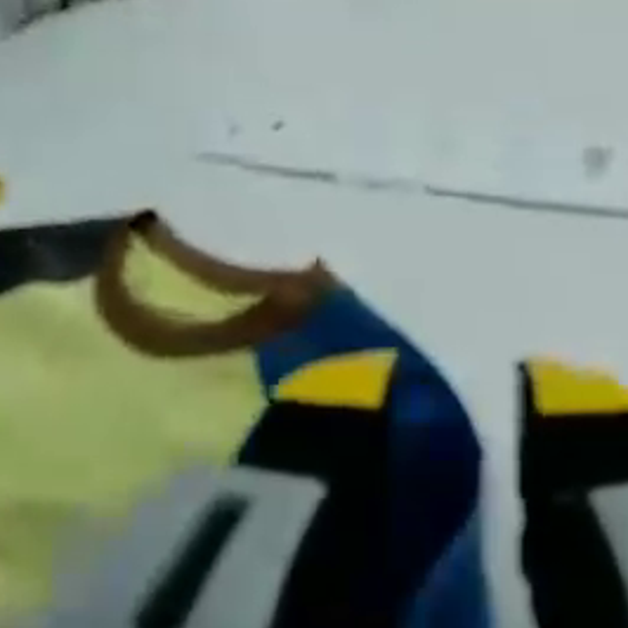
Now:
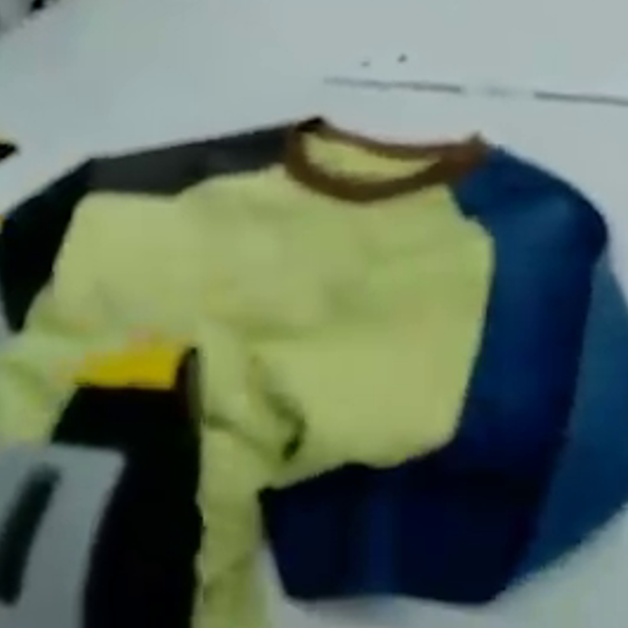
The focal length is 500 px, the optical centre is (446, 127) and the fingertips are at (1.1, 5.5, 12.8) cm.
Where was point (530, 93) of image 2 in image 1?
[423, 188]
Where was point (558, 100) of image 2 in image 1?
[465, 198]
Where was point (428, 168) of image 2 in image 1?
[246, 311]
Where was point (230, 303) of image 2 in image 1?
[0, 462]
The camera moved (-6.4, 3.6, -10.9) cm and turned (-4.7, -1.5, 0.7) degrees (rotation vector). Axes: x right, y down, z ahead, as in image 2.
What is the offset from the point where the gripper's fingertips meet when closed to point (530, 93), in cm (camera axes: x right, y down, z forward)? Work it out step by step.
Match in image 1: (423, 188)
Lens distortion: small
Without the rotation = (423, 188) rotated by (4.7, 1.5, -0.7) degrees = (437, 147)
Disparity in x = 437 - 530 = -93 px
Pixels from centre = 437 - 446 = -9 px
Depth = (focal length * move right - pixels from centre * move ahead) / disparity = (500 * (-6.4) - (-9) * (-10.9)) / (-93) = (-3200 - 98.1) / (-93) = -3298.1 / (-93) = 35.5 cm
Right of the camera = (x - centre x) * depth / focal length = (530 - 446) * 35.5 / 500 = 6.0 cm
Down from the camera = (y - centre y) * depth / focal length = (93 - 127) * 35.5 / 500 = -2.4 cm
From the fingertips = (right, down, depth) - fingertips = (6.0, -2.4, 35.5) - (1.1, 5.5, 12.8) = (4.9, -7.9, 22.7) cm
Is that point where the fingertips would close? no
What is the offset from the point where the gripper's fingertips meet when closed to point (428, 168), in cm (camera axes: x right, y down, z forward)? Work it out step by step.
Match in image 1: (246, 311)
Lens distortion: too large to triangulate
Depth by eye ≈ 29.5 cm
Right of the camera = (x - centre x) * depth / focal length = (428 - 446) * 29.5 / 500 = -1.1 cm
Down from the camera = (y - centre y) * depth / focal length = (168 - 127) * 29.5 / 500 = 2.4 cm
From the fingertips = (right, down, depth) - fingertips = (-1.1, 2.4, 29.5) - (1.1, 5.5, 12.8) = (-2.2, -3.1, 16.7) cm
Is that point where the fingertips would close? no
